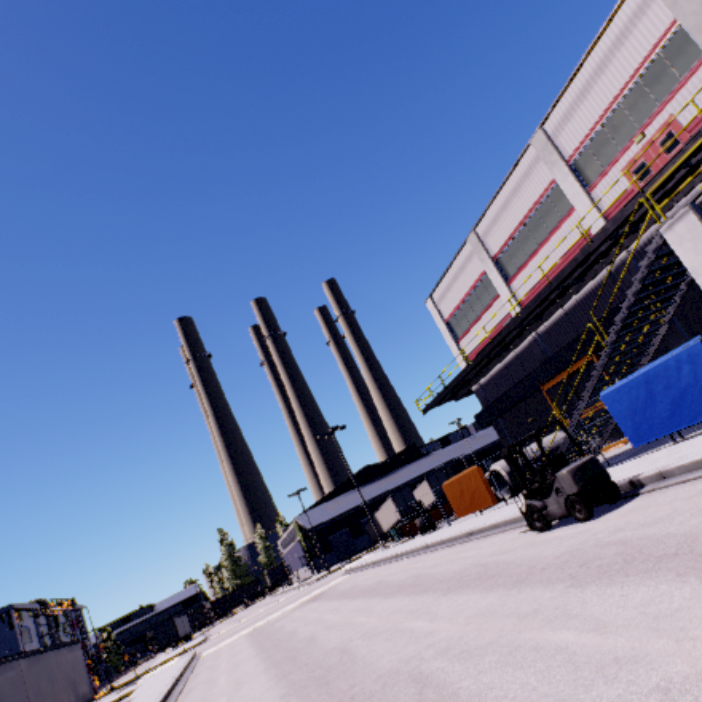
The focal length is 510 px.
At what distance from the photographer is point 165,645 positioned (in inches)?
2668

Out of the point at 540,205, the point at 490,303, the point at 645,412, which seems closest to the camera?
the point at 645,412

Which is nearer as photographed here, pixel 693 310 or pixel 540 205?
pixel 693 310

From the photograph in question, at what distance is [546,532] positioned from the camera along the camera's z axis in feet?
39.0

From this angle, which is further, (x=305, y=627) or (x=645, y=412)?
(x=305, y=627)

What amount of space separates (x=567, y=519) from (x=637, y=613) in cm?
786

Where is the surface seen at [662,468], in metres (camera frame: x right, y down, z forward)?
(6.68, 2.50, 10.11)

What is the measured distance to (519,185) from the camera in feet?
87.4

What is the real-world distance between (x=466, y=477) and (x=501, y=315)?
11786 millimetres

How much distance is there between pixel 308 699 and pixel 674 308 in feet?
48.7

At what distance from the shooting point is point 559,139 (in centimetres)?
2339

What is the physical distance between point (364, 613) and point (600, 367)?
10.3 m

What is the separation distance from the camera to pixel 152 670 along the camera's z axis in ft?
160

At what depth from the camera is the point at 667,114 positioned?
18.4 meters

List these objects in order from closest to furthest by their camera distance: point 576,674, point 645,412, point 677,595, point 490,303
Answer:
point 576,674 → point 677,595 → point 645,412 → point 490,303

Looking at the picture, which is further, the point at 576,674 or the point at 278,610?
the point at 278,610

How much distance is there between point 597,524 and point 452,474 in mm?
70059

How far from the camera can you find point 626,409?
1432 cm

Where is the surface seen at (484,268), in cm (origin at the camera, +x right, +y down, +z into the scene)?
(851, -515, 3114)

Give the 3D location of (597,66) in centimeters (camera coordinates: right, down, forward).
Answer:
(1052, -1207, 2052)

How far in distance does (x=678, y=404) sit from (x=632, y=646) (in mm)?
10694

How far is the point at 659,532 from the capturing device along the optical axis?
276 inches

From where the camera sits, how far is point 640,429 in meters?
14.0
